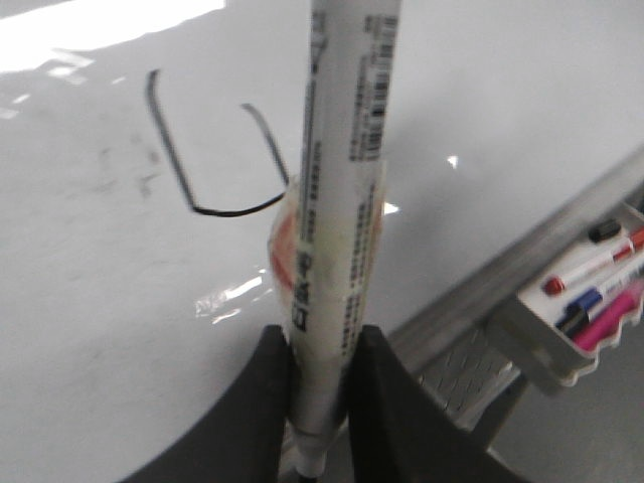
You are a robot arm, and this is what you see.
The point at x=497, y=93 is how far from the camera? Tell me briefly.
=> Close to 10.5 inches.
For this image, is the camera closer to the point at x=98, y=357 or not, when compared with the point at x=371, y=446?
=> No.
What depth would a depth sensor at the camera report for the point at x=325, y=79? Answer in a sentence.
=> The camera is 3.3 inches from the point at x=325, y=79.
